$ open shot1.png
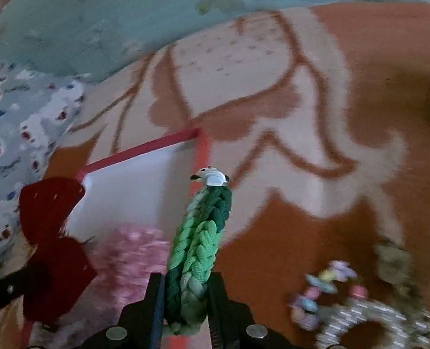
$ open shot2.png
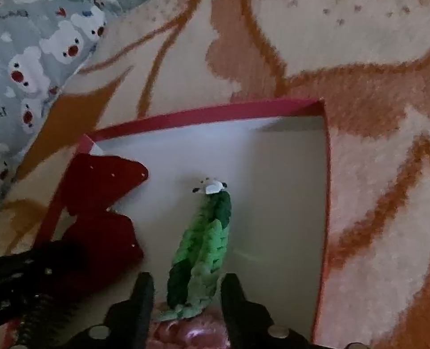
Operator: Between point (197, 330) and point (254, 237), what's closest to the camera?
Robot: point (197, 330)
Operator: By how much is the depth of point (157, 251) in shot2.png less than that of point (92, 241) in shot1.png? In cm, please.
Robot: 13.3 cm
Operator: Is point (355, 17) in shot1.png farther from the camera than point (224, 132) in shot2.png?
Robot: yep
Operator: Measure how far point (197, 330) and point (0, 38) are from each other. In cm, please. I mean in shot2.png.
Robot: roughly 42.3 cm
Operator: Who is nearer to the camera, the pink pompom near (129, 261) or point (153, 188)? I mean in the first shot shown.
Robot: the pink pompom near (129, 261)
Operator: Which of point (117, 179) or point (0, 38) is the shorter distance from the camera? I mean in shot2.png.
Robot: point (117, 179)
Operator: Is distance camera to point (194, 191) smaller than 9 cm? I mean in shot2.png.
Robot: nope
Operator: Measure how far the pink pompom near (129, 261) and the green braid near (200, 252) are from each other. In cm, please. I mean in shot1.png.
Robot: roughly 14.2 cm
